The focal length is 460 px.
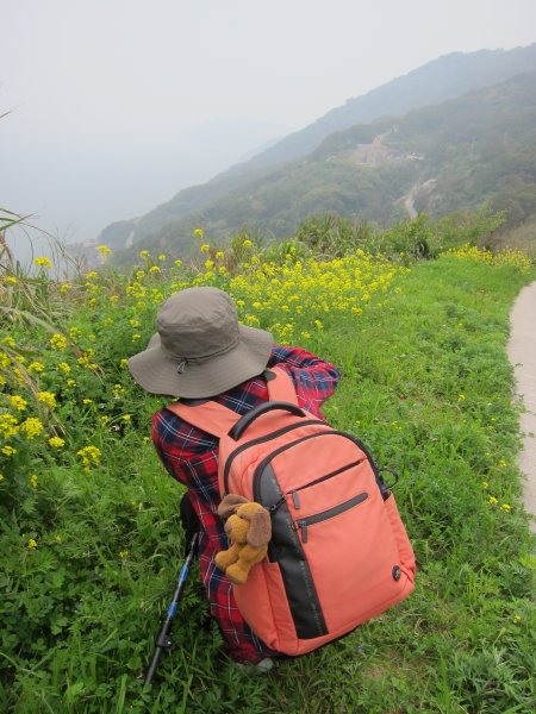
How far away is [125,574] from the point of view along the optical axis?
198cm

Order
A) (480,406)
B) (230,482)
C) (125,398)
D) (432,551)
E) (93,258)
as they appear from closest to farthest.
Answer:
(230,482), (432,551), (125,398), (480,406), (93,258)

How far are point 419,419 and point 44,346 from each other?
9.34 feet

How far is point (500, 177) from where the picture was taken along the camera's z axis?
65312 millimetres

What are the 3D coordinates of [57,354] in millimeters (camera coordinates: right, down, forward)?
(-1470, -21, 3197)

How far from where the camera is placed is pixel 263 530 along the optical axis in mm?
1154

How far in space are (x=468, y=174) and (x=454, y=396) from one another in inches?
3506

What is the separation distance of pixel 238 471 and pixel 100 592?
1125 mm

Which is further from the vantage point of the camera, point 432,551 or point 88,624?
point 432,551

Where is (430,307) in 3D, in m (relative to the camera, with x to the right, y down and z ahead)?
(2.13, -0.65, 5.99)

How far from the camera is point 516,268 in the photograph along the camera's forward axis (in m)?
11.2

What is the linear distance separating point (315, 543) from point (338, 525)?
0.29 ft

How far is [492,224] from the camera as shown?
1400 centimetres

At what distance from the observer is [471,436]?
127 inches

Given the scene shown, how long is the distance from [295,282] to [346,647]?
4256 millimetres

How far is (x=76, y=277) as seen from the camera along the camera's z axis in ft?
16.6

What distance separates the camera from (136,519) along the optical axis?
2221 mm

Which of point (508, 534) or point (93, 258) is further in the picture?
point (93, 258)

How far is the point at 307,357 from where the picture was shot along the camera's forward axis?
1.86 meters

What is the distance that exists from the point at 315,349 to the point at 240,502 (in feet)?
10.4

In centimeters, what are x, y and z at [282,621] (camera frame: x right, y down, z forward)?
(4, 75, 129)

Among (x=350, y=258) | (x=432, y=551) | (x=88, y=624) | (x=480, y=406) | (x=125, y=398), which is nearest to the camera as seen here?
(x=88, y=624)
